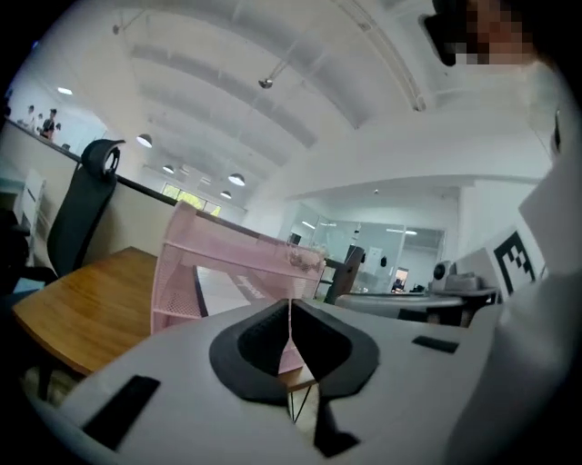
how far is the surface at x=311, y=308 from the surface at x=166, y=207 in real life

~0.759 m.

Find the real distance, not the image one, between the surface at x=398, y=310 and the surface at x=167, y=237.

~0.206 m.

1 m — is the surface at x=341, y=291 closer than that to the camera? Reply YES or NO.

NO.

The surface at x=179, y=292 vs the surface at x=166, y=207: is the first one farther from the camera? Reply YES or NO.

NO.

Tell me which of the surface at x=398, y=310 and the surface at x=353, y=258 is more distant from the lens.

The surface at x=353, y=258.

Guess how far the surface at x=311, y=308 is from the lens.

~0.089 m.

